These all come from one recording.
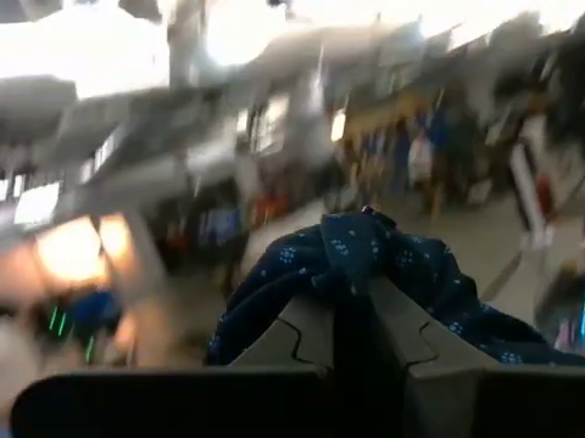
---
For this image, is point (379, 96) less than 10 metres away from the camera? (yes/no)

Yes.

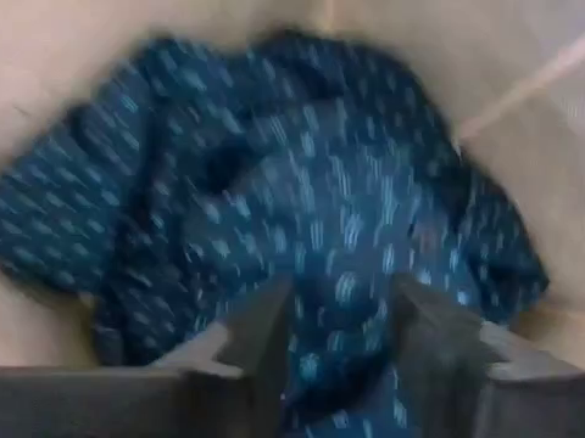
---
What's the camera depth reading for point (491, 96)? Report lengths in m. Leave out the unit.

0.20

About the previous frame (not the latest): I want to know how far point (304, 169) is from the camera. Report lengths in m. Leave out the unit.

4.25

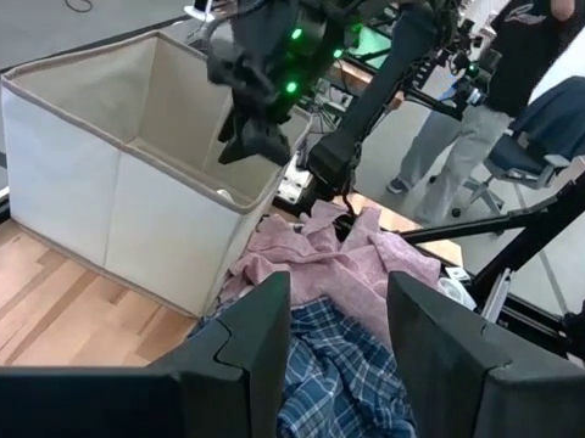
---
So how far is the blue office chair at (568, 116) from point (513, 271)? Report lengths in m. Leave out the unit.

2.70

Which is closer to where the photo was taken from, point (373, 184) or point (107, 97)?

point (107, 97)

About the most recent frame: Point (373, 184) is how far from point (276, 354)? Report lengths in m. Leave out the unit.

2.76

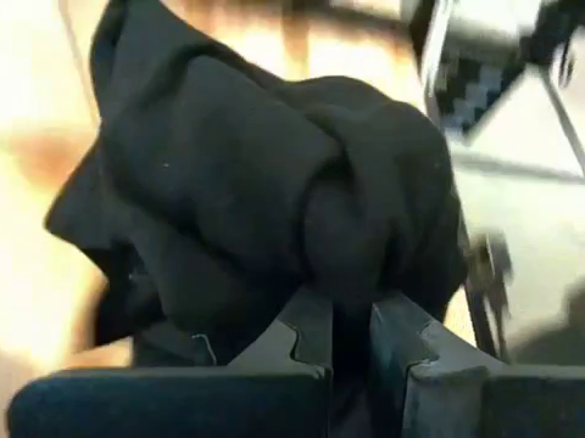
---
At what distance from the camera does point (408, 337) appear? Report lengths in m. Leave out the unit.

0.07

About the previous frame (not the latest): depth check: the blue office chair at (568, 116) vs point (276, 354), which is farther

blue office chair at (568, 116)

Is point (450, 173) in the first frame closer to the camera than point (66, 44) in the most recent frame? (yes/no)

No.

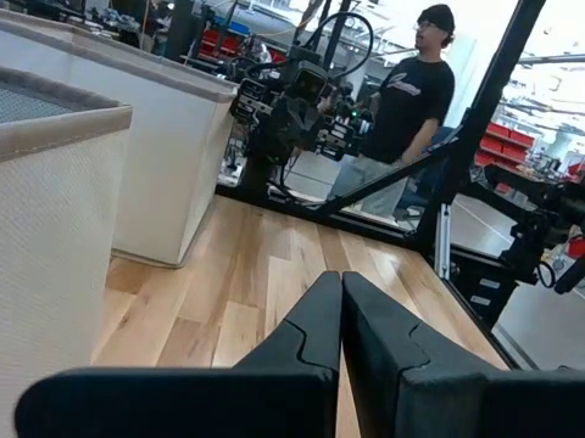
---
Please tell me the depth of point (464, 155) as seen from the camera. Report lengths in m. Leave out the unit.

0.74

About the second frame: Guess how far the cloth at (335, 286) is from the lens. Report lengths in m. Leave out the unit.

0.20

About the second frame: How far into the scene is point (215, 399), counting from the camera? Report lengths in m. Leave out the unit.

0.04

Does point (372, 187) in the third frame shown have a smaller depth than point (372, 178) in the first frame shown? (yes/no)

Yes.

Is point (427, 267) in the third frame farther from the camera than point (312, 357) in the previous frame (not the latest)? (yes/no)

Yes.

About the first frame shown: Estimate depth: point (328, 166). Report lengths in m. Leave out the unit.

4.27

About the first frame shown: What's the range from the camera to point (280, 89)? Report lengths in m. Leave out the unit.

4.26

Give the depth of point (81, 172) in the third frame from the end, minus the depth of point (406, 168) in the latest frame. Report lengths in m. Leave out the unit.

-0.32

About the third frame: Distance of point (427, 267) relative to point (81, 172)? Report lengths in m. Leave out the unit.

0.51

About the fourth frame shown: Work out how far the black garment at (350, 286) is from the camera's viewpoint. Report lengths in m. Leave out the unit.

0.09

